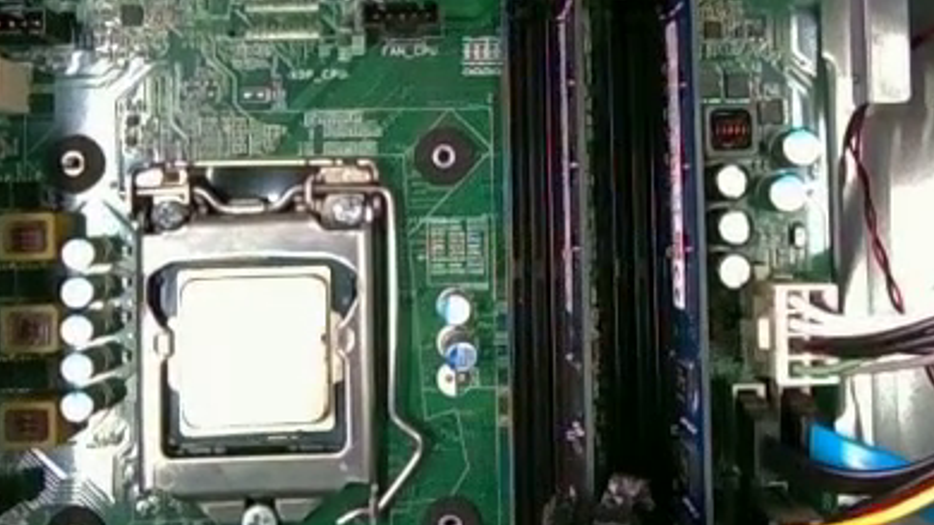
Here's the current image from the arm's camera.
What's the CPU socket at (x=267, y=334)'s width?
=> 5 centimetres.
